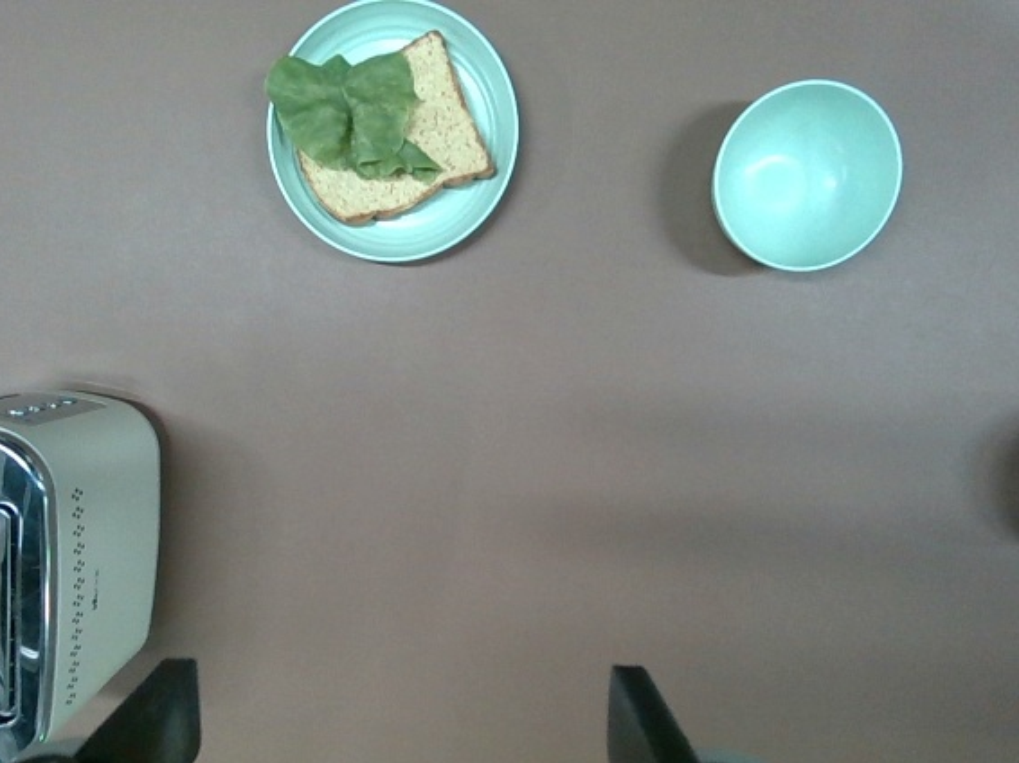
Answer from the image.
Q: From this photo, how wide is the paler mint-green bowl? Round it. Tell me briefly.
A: 5 inches or so.
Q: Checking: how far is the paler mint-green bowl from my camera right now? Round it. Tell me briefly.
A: 22 inches, roughly.
